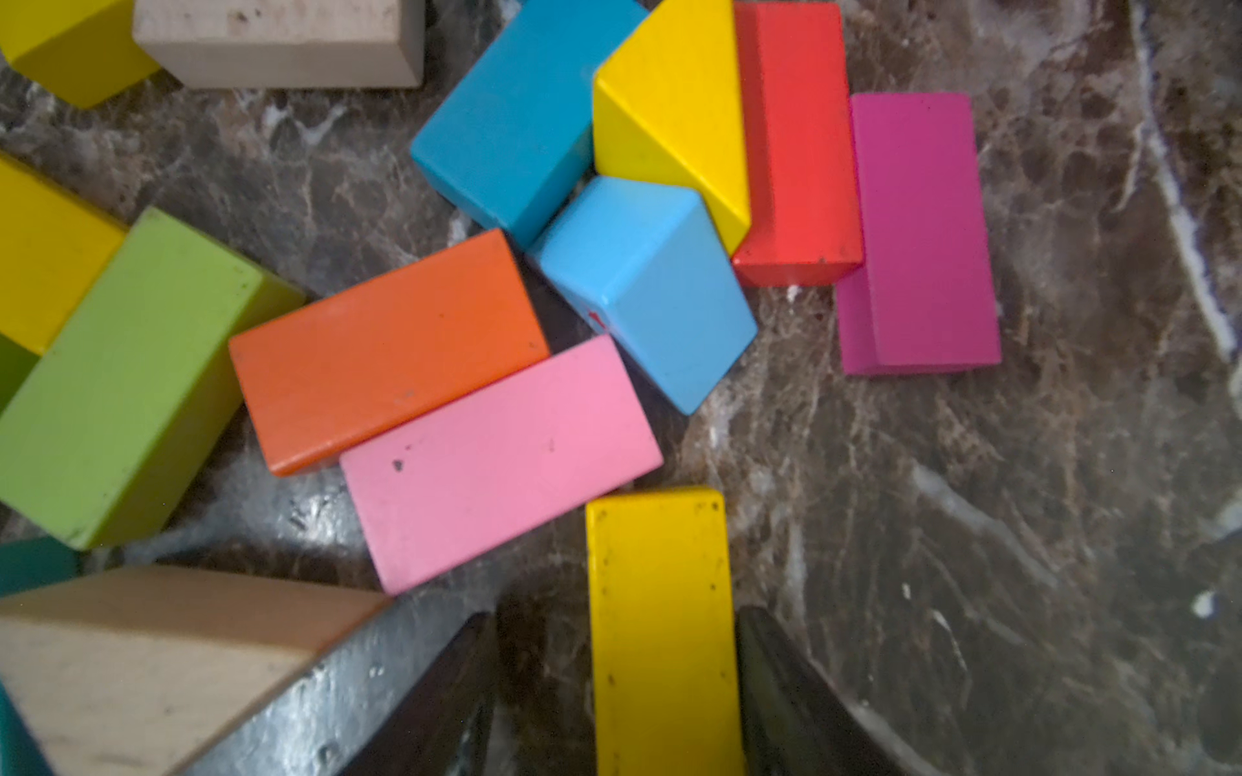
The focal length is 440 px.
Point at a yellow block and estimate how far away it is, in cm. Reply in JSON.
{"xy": [657, 537], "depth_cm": 8.8}
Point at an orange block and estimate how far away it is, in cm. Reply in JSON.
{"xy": [359, 362], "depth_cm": 9.0}
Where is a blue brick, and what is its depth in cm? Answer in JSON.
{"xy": [502, 154], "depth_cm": 9.6}
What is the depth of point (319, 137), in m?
0.11
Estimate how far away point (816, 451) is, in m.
0.11
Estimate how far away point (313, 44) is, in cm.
9.9
